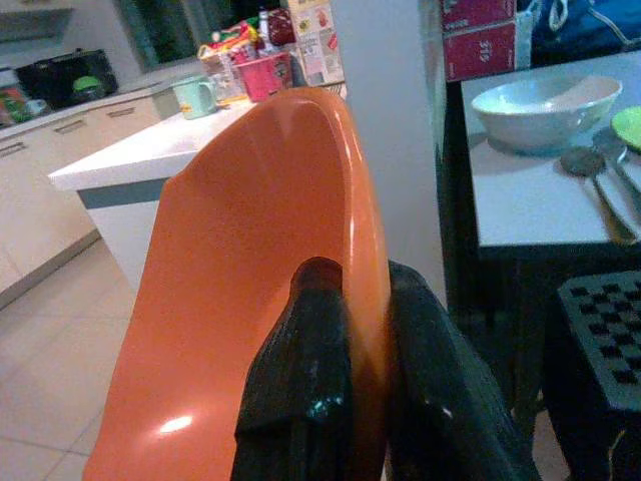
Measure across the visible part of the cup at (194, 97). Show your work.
Real span ≈ 7.9 cm
Opposite edges: (179, 103), (214, 90)
Span in the image = sqrt((214 - 179)^2 + (103 - 90)^2) = 37 px
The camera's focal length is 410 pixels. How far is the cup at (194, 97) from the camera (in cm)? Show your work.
Depth = focal length * real span / span in the image = 410 * 7.9 / 37 = 87.5 cm
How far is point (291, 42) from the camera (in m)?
0.857
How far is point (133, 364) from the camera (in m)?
0.214
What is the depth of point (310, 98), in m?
0.119
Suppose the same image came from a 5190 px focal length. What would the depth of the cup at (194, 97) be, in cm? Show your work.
Depth = focal length * real span / span in the image = 5190 * 7.9 / 37 = 1108.1 cm
